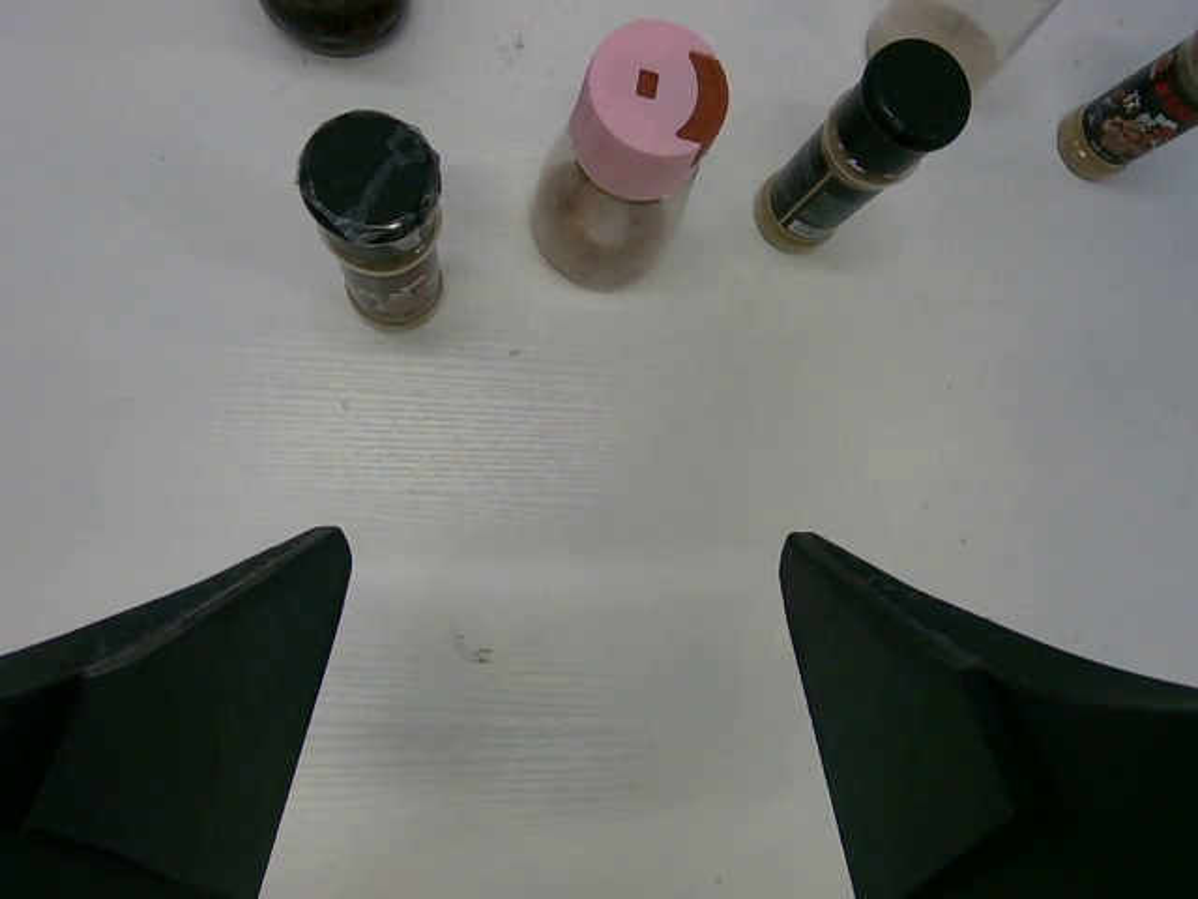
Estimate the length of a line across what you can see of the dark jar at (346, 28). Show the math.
True size: about 4.8 cm
Opposite edges: (279, 28), (397, 28)
Size in the image = 397 - 279 = 118 px
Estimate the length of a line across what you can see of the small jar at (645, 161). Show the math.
True size: about 4.6 cm
Opposite edges: (567, 125), (691, 183)
Size in the image = sqrt((691 - 567)^2 + (183 - 125)^2) = 137 px
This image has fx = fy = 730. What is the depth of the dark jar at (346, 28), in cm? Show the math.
Distance = focal length * true size / size in the image = 730 * 4.8 / 118 = 29.7 cm
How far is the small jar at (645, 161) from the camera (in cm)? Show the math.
Distance = focal length * true size / size in the image = 730 * 4.6 / 137 = 24.5 cm
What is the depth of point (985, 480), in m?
0.352
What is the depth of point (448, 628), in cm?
30.3
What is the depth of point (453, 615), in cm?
30.4
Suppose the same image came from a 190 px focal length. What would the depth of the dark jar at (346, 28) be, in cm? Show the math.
Distance = focal length * true size / size in the image = 190 * 4.8 / 118 = 7.7 cm
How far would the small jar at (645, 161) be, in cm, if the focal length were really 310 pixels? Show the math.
Distance = focal length * true size / size in the image = 310 * 4.6 / 137 = 10.4 cm
